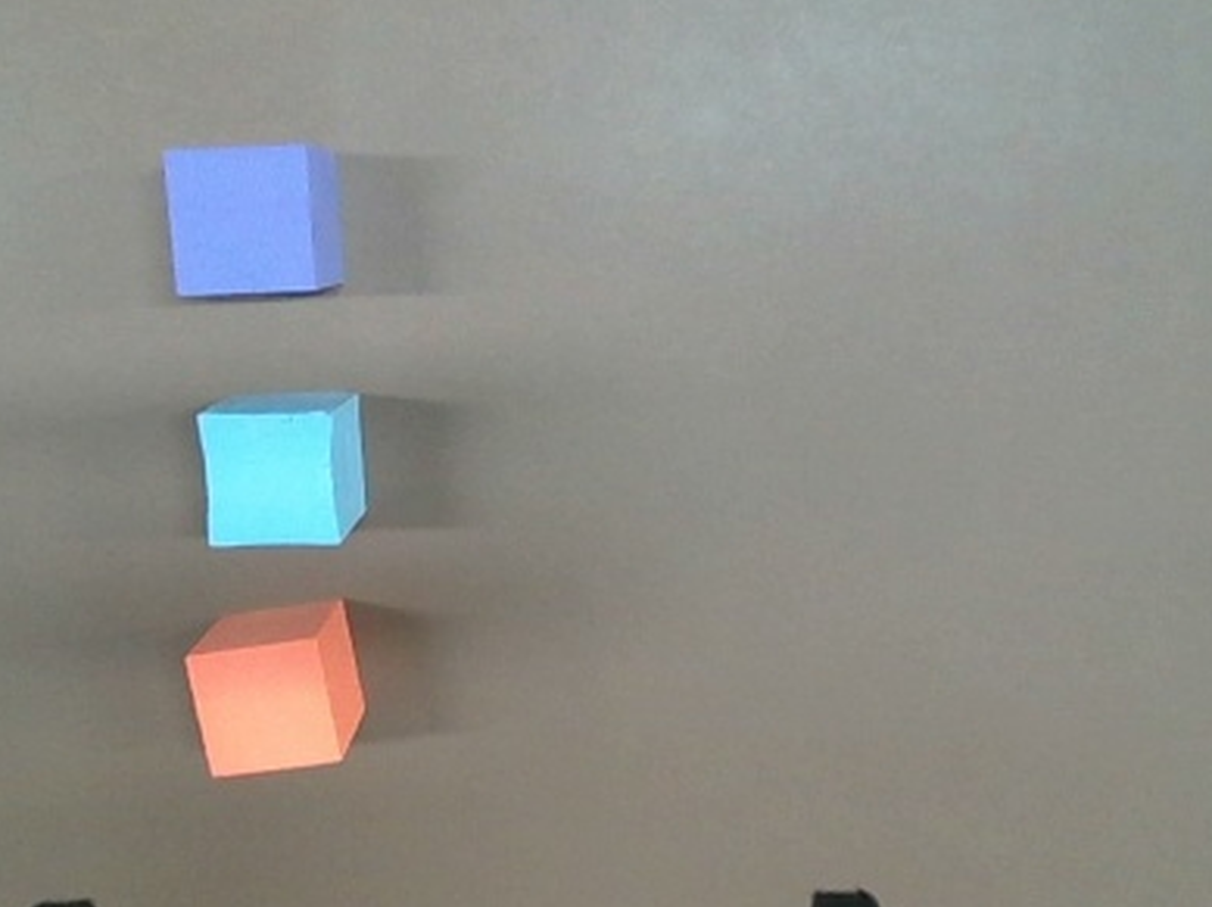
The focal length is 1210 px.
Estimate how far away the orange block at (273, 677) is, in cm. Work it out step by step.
Real size ≈ 7.3 cm
Endpoints: (265, 613), (286, 767)
Size in the image = √((286 − 265)² + (767 − 613)²) = 155 px
Distance from the camera = focal length × real size / size in the image = 1210 × 7.3 / 155 = 57.0 cm
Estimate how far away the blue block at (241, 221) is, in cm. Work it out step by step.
Real size ≈ 7.0 cm
Endpoints: (171, 224), (339, 217)
Size in the image = √((339 − 171)² + (224 − 217)²) = 168 px
Distance from the camera = focal length × real size / size in the image = 1210 × 7.0 / 168 = 50.4 cm
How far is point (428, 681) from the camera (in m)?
0.603
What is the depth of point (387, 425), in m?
0.574
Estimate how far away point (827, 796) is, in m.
0.607
